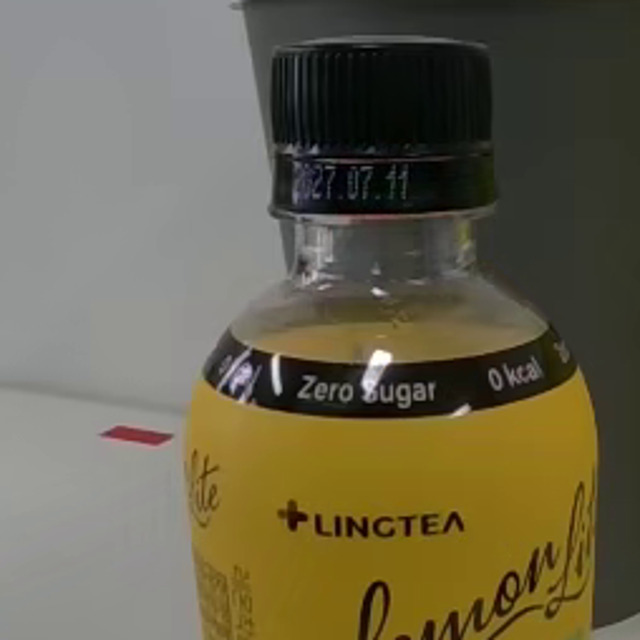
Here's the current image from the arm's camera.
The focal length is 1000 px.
Edge to edge, the black cap spans 28mm.
The z-distance from the camera to the bottle is 123mm.
